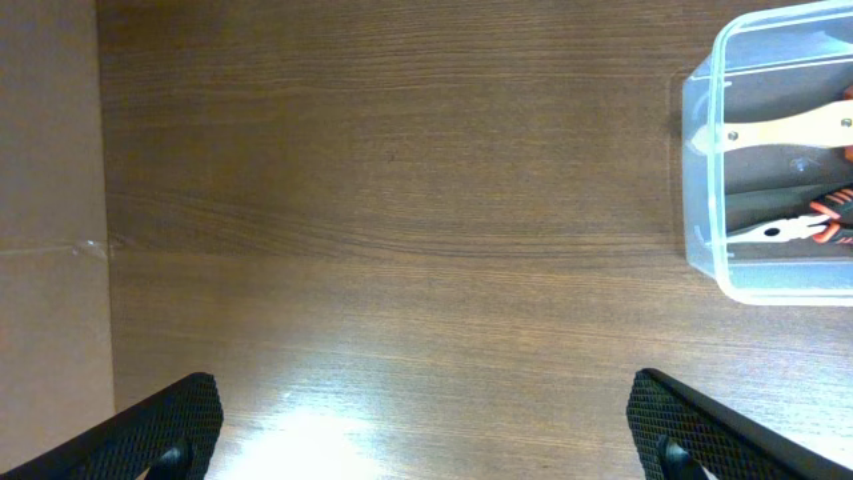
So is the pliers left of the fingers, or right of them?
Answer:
right
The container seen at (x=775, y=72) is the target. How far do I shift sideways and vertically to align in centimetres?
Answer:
right 28.2, up 4.3
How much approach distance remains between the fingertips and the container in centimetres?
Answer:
30.4
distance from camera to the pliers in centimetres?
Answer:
33.8
